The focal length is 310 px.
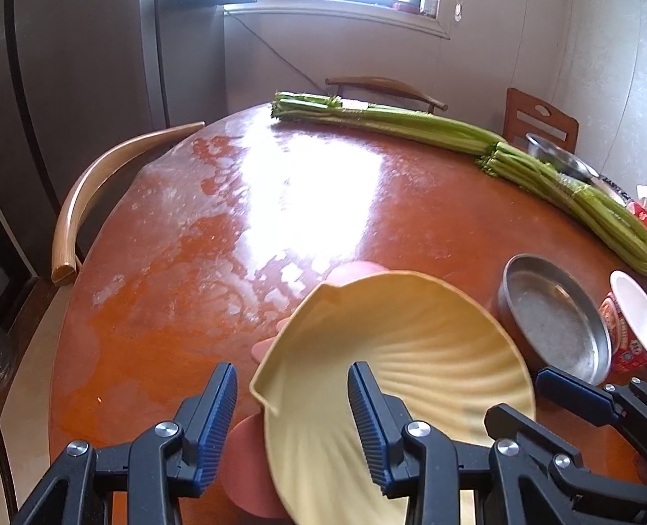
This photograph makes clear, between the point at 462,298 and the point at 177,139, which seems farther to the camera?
the point at 177,139

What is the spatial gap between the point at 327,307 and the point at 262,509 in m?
0.104

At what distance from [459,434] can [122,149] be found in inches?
23.87

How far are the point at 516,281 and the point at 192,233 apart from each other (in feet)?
0.949

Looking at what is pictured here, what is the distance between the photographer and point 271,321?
19.2 centimetres

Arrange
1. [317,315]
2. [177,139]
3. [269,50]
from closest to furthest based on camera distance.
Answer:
[317,315], [177,139], [269,50]

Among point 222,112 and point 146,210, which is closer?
point 146,210

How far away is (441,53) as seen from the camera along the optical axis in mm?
1025

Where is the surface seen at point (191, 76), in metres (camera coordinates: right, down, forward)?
(-0.387, -0.588, 0.770)

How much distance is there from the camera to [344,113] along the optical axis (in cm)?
46.1

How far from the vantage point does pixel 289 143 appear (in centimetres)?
40.3

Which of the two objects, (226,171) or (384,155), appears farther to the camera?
(384,155)

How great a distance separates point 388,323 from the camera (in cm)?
17.4

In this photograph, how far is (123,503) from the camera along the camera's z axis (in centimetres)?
9.4

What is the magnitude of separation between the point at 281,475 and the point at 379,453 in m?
0.050

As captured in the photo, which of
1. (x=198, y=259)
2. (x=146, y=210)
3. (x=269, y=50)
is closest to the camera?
(x=198, y=259)

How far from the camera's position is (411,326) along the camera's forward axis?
17.5 cm

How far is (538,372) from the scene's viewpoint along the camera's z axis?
0.170 meters

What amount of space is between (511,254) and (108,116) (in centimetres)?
87.8

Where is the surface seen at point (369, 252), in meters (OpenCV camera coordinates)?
(0.038, -0.008, 0.252)

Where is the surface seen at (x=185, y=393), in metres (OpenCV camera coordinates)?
(-0.075, 0.072, 0.148)

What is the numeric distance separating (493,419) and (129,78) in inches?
33.22

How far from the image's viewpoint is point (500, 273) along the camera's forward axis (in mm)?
260
